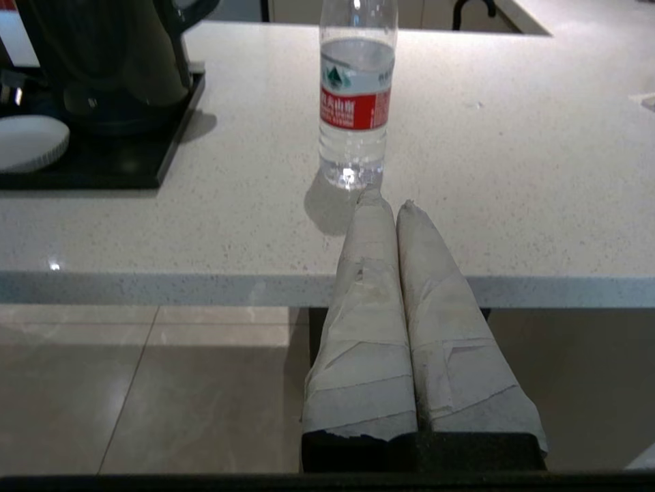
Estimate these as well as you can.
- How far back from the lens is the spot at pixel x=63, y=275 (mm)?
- About 325 millimetres from the camera.
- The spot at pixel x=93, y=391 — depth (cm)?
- About 120.1 centimetres.
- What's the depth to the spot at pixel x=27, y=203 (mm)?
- It's about 387 millimetres away.
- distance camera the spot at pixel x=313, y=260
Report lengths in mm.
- It's 329 millimetres away.
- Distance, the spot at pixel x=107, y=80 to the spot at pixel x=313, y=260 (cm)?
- I get 27.8 centimetres.
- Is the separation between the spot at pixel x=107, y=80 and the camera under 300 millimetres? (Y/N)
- N
